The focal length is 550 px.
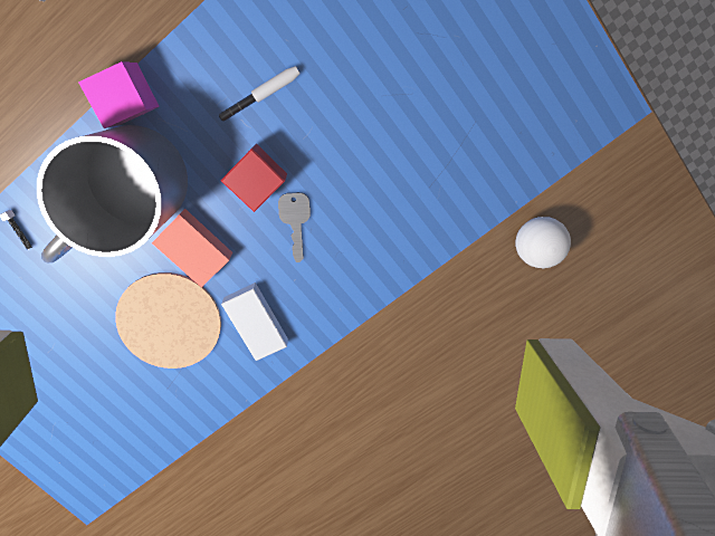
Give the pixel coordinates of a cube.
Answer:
(118, 94)

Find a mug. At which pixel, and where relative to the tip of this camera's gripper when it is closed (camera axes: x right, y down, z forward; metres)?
[110,191], offset (-0.173, -0.080, 0.299)

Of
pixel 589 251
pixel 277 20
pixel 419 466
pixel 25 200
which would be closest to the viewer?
pixel 277 20

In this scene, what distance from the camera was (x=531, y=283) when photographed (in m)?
0.466

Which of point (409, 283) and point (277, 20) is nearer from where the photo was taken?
point (277, 20)

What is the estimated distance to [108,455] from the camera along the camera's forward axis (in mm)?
496

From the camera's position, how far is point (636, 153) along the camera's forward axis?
1.430ft

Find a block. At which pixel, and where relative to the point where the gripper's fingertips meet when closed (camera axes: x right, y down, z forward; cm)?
[255, 178], offset (-5.6, -8.5, 27.5)

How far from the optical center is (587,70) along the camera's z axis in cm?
41.2

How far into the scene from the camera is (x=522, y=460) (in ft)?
1.729

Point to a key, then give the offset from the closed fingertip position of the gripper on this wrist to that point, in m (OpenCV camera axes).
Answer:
(295, 218), offset (-0.032, -0.060, 0.317)

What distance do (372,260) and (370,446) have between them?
182 millimetres

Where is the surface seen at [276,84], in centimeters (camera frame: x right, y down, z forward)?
(-5.8, -13.2, 39.1)

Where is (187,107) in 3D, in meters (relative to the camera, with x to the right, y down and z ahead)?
(-0.126, -0.119, 0.400)

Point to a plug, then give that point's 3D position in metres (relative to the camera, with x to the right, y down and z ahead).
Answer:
[261, 92], at (-0.069, -0.126, 0.392)

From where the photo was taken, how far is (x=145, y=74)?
1.281 ft

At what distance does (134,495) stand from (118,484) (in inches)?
0.74

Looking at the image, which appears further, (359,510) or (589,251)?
(359,510)

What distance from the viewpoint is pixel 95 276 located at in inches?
17.25

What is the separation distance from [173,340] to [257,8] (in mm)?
269

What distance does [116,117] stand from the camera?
368mm

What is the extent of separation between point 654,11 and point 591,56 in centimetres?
86.5

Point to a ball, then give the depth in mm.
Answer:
(543, 242), 415 mm
